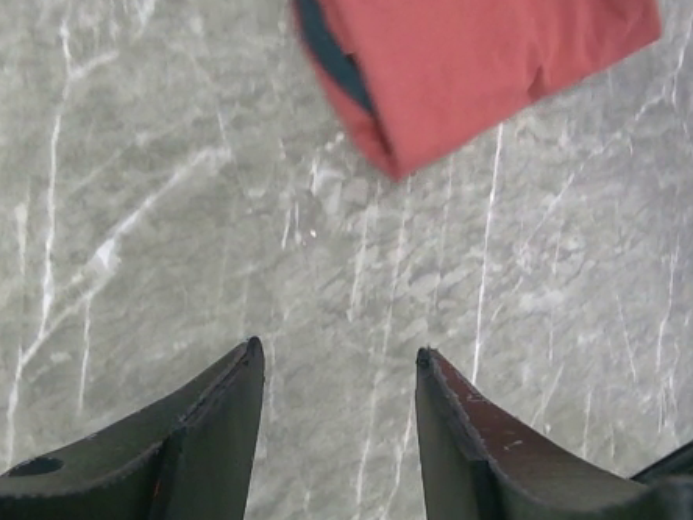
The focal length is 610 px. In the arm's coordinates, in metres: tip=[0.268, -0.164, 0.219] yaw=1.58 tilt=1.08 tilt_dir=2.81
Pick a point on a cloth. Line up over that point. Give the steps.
Cloth: at (464, 13)
Where the gripper would land: (149, 351)
Error right in the image ≈ 0.182 m
Error up in the image ≈ 0.224 m
Image right, in the arm's axes = (cos(yaw), sin(yaw)) = (cos(1.58), sin(1.58)) = (-0.009, 1.000)
Image up, in the arm's axes = (-sin(yaw), cos(yaw)) = (-1.000, -0.009)
Move = error right × image right + error up × image up = 0.182 × (-0.009, 1.000) + 0.224 × (-1.000, -0.009) = (-0.226, 0.180) m
New position = tip + move = (0.268, -0.164) + (-0.226, 0.180) = (0.042, 0.016) m
Length of the move = √((-0.226)² + 0.180²) = 0.289 m
Already lined up (within 0.02 m)? 0.289 ≥ 0.02, so no
